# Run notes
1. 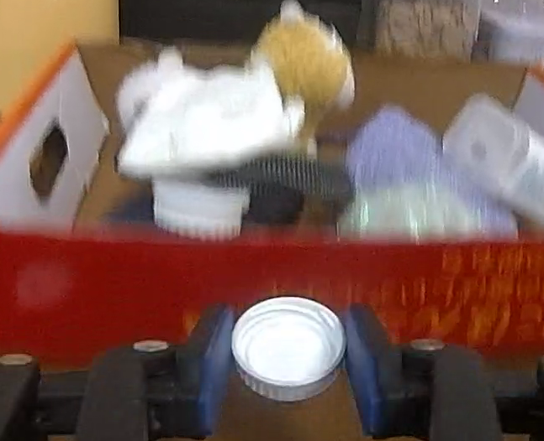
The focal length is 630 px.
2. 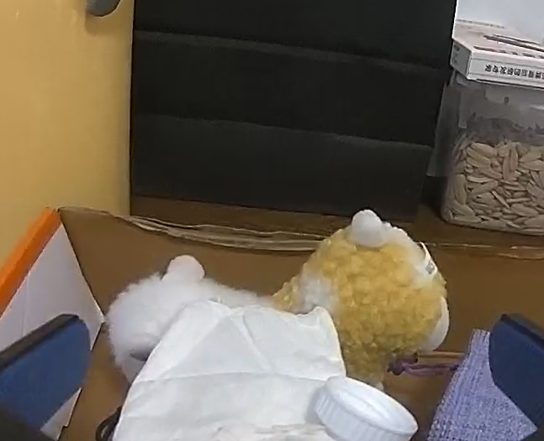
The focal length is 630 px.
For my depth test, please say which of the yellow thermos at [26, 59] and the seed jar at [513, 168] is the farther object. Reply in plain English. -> The farther one is the seed jar.
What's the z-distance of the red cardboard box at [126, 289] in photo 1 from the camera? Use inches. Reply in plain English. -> Close to 8.5 inches.
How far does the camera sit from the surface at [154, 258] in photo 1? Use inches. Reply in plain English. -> Somewhere near 8.2 inches.
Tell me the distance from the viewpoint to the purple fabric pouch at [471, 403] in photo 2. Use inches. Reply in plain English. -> About 9.2 inches from the camera.
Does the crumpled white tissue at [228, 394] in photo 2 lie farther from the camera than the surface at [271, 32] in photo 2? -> nope
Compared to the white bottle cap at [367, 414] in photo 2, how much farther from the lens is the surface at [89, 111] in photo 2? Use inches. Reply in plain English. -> 6.6 inches more distance.
